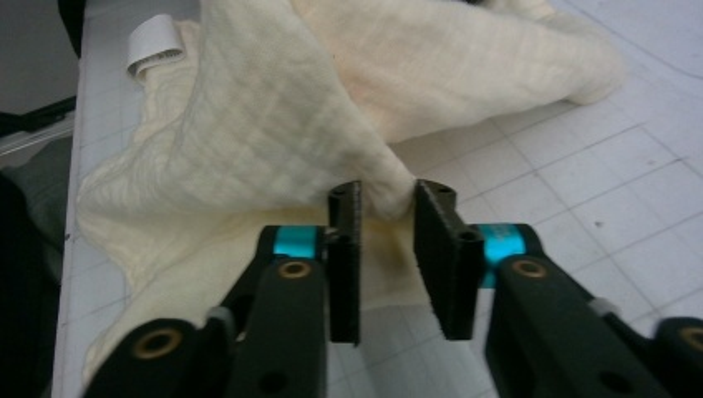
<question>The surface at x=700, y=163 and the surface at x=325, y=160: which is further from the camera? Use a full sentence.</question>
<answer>Of the surface at x=700, y=163 and the surface at x=325, y=160, the more distant from the viewpoint is the surface at x=700, y=163.</answer>
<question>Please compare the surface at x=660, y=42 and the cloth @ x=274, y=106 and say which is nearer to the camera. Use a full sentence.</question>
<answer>When the surface at x=660, y=42 and the cloth @ x=274, y=106 are compared by distance to the camera, the closer is the cloth @ x=274, y=106.</answer>
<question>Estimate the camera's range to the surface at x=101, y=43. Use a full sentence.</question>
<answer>The distance between the lens and the surface at x=101, y=43 is 244 millimetres.</answer>
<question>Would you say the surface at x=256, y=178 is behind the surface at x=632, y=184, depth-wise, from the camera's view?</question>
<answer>no</answer>
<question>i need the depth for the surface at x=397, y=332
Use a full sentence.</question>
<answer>The surface at x=397, y=332 appears at a camera distance of 116 millimetres.</answer>
